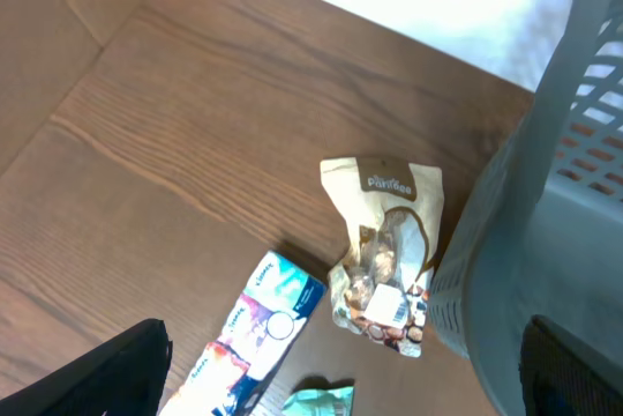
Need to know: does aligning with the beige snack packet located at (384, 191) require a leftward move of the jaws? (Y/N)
N.
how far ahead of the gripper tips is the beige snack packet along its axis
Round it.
Approximately 12 in.
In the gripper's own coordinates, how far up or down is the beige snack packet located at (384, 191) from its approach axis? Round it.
Down 4 in.
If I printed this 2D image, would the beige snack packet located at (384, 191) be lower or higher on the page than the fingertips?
Higher.
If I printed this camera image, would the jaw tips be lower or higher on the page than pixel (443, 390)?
Higher.
